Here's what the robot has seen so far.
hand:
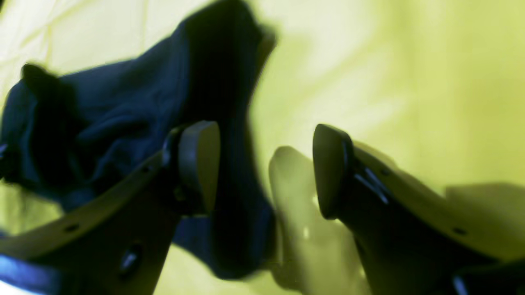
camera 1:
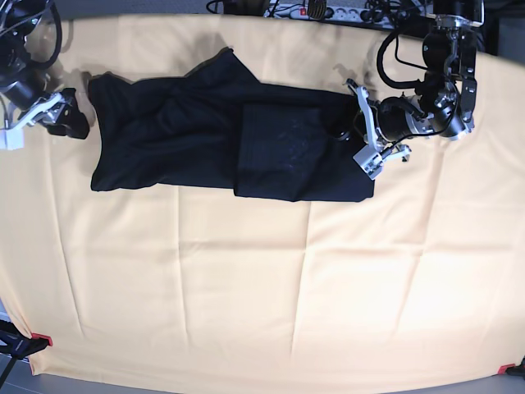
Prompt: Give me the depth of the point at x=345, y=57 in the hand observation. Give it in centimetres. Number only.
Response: 15.4

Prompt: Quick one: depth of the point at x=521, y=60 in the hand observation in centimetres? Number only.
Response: 11.7

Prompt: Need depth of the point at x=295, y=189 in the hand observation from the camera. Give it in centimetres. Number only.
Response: 15.9

